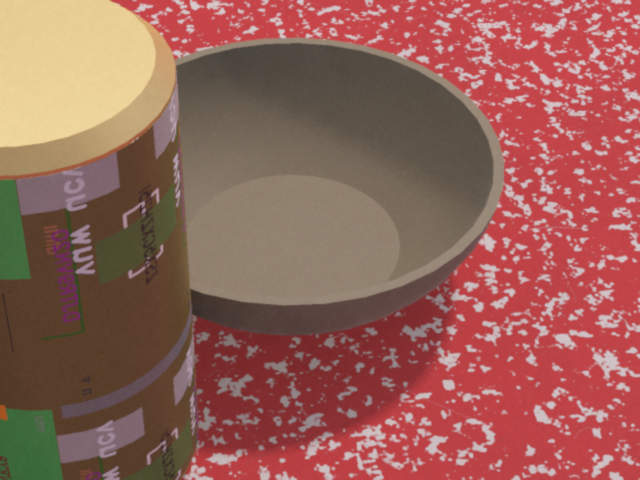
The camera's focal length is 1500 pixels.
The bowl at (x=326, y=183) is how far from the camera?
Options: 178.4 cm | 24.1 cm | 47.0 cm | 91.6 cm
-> 47.0 cm
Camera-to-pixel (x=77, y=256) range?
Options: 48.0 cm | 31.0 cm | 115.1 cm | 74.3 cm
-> 31.0 cm
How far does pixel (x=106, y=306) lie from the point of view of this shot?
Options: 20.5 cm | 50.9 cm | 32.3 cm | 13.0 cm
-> 32.3 cm
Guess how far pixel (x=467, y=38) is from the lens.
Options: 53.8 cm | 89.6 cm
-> 53.8 cm
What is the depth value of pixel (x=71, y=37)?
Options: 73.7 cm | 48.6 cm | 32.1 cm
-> 32.1 cm
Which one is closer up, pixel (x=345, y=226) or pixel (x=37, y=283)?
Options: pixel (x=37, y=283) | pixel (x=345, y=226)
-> pixel (x=37, y=283)
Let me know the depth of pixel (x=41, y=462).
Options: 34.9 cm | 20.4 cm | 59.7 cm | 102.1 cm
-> 34.9 cm
